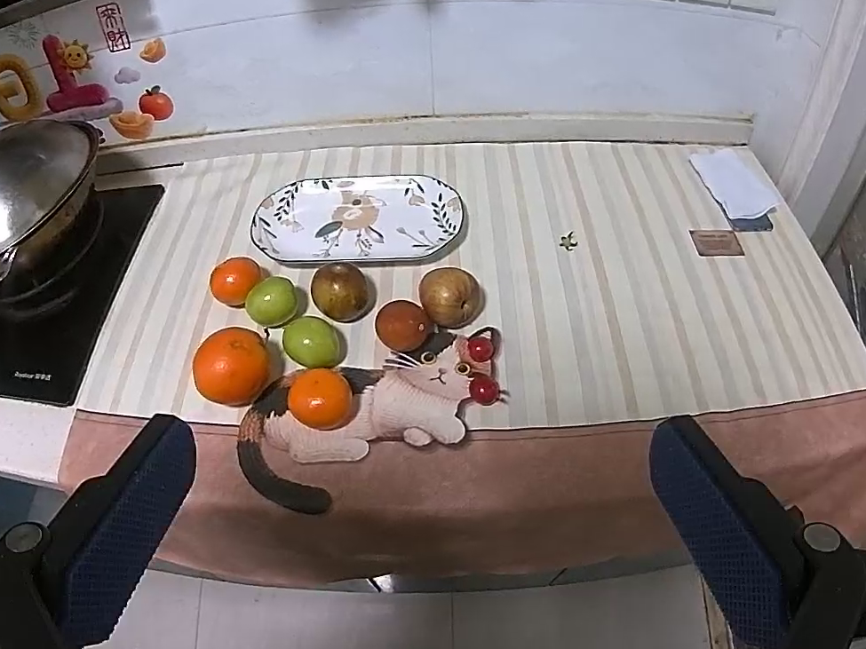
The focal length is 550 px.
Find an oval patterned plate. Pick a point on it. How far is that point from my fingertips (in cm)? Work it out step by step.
Where the fingertips would meet: pixel (425, 415), depth ≈ 12.9 cm
Oval patterned plate: pixel (359, 217), depth ≈ 73.1 cm
Ahead = object depth - fingertip depth = 73.1 - 12.9 = 60.2 cm
Right of the fingertips ≈ -8.4 cm
Down from the fingertips ≈ -9.8 cm
Straight-line distance = √(ahead² + right² + down²) = √(60.2² + (-8.4)² + (-9.8)²) = 61.6 cm
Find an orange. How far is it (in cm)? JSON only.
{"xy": [230, 362], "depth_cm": 51.8}
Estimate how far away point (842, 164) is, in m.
0.686
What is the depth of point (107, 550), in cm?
7.3
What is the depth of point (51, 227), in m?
0.569
